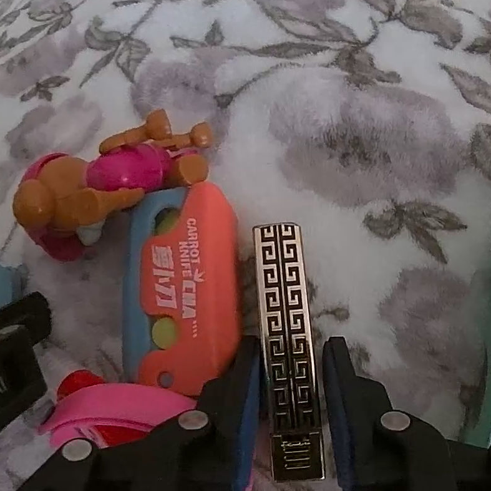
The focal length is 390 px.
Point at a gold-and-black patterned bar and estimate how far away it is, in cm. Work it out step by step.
Pixel: (283, 301)
Edge pixels: (262, 354), (312, 350)
Apparent span = sqrt((312 - 262)^2 + (354 - 350)^2) = 50 px
Real span ≈ 1.5 cm
Depth = focal length * real span / apparent span = 390 * 1.5 / 50 = 11.7 cm
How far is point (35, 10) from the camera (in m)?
0.222
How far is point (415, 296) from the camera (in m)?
0.132
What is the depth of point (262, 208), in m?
0.147
